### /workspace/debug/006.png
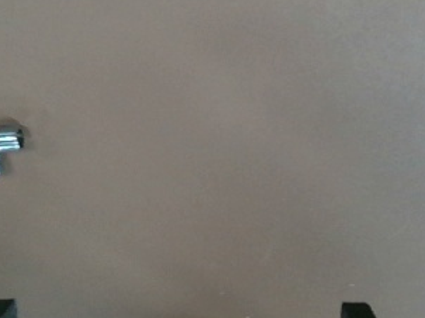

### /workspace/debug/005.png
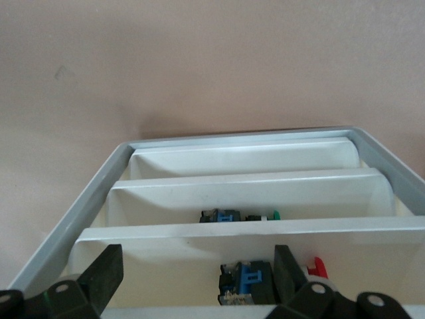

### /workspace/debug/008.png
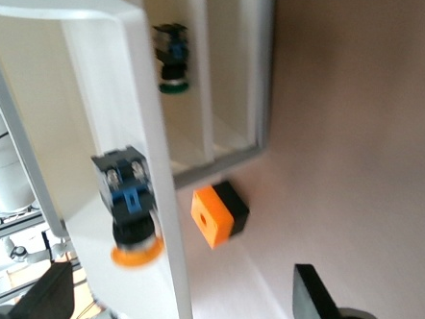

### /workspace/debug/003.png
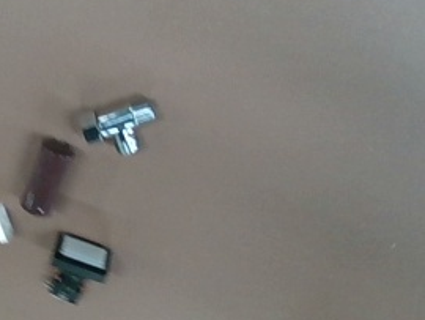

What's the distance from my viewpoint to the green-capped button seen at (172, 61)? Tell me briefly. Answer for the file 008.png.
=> It's 42.5 cm away.
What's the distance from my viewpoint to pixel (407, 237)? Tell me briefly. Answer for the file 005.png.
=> The camera is 17.0 cm from pixel (407, 237).
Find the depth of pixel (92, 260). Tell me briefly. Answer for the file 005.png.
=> Its depth is about 18.8 cm.
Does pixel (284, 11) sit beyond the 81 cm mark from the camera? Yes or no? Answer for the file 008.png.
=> no
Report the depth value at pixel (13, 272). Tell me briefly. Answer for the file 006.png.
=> Roughly 46.8 cm from the viewpoint.
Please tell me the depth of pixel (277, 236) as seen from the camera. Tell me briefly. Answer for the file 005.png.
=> Roughly 17.7 cm.
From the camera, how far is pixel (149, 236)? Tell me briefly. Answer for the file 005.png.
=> 18.2 cm from the camera.
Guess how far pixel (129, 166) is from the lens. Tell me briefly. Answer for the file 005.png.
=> About 29.3 cm from the camera.
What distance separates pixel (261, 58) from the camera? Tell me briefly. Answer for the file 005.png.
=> Roughly 26.8 cm.
